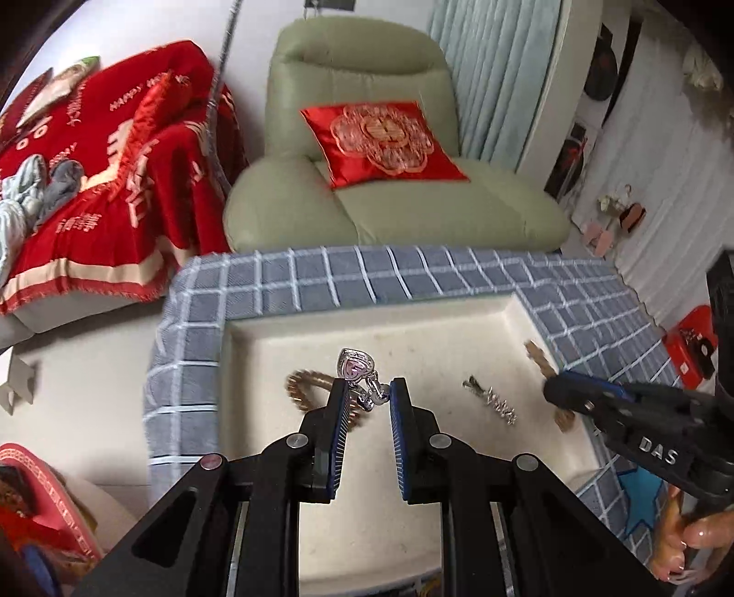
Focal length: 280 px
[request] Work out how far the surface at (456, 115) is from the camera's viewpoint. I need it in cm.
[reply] 98.2
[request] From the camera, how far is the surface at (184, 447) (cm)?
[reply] 16.5
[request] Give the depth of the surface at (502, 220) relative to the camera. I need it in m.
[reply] 0.649
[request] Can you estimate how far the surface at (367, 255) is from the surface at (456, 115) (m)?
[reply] 1.100
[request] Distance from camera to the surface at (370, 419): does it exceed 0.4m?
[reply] Nope
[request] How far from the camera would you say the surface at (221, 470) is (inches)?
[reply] 2.3
